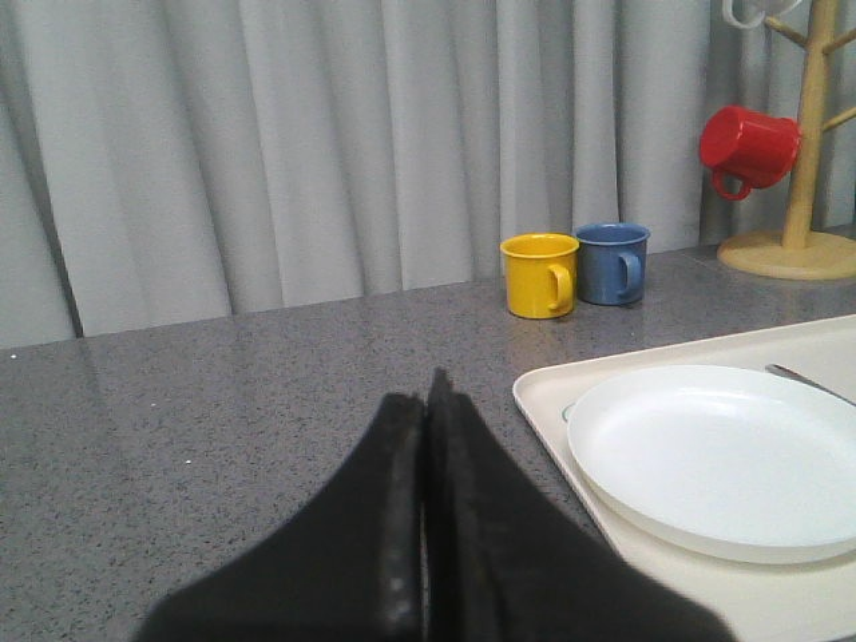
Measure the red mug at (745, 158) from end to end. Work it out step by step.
Real span ≈ 9.7 cm
Edge pixels: (735, 199), (757, 112)
Span in the image = sqrt((757 - 735)^2 + (199 - 112)^2) = 90 px
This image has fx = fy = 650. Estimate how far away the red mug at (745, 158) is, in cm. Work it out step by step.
Distance = focal length * real span / span in the image = 650 * 9.7 / 90 = 70.1 cm
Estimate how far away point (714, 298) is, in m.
0.673
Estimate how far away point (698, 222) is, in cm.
82.6
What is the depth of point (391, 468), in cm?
8.5
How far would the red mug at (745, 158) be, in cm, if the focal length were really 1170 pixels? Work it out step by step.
Distance = focal length * real span / span in the image = 1170 * 9.7 / 90 = 126.1 cm
